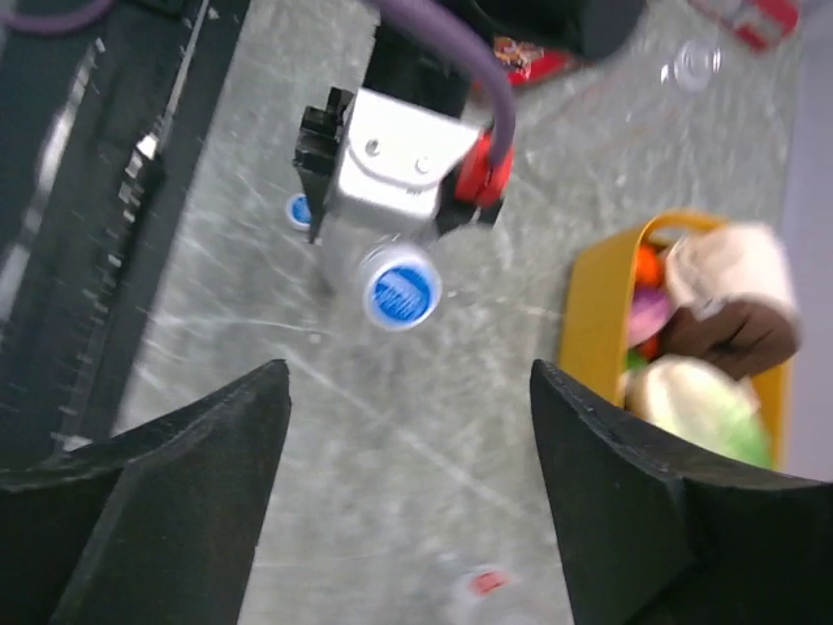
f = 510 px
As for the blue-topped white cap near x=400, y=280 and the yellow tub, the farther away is the yellow tub.
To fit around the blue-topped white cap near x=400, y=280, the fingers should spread 32 millimetres.
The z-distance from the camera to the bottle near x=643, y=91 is 619 millimetres.
